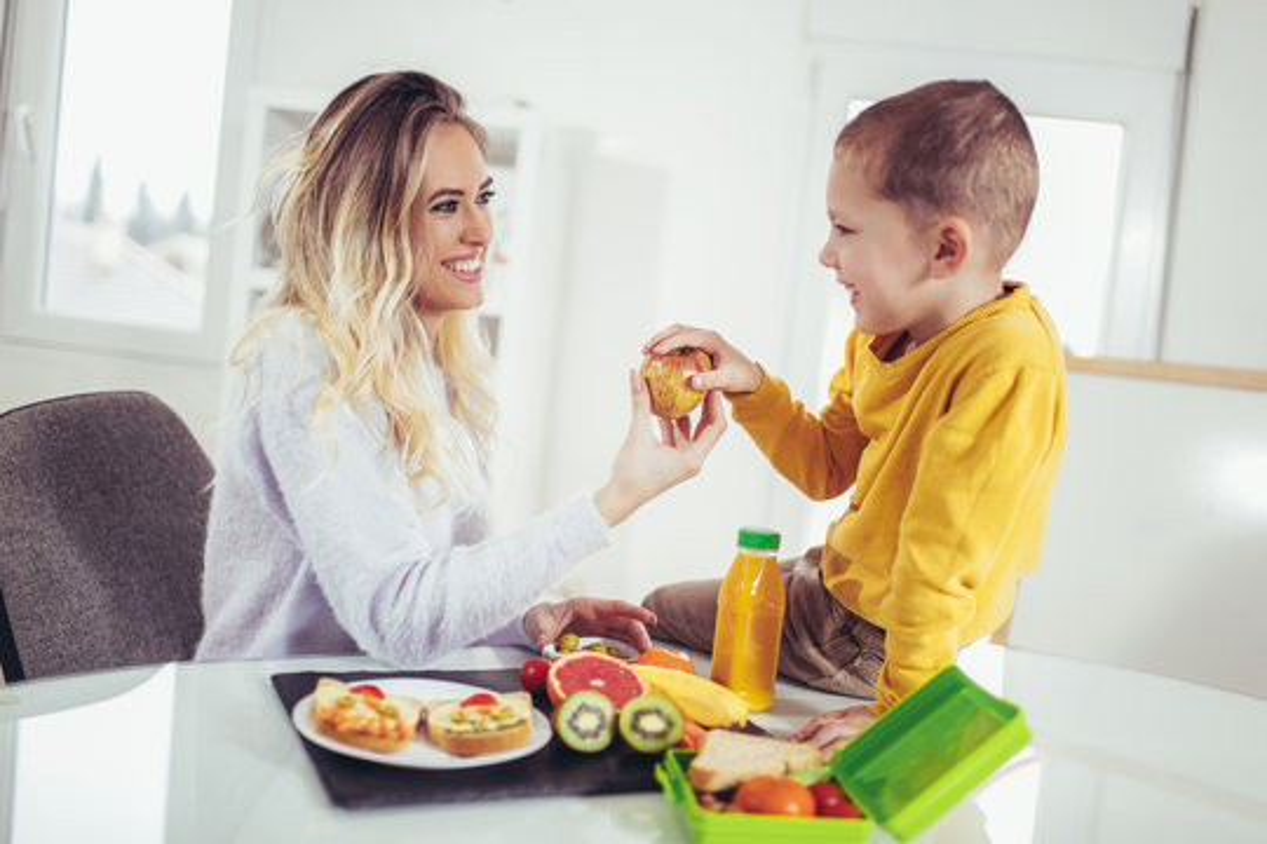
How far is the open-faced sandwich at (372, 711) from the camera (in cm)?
76.1
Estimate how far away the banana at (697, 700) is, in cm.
89.8
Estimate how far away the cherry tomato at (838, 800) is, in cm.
69.1
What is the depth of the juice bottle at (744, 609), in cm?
99.6
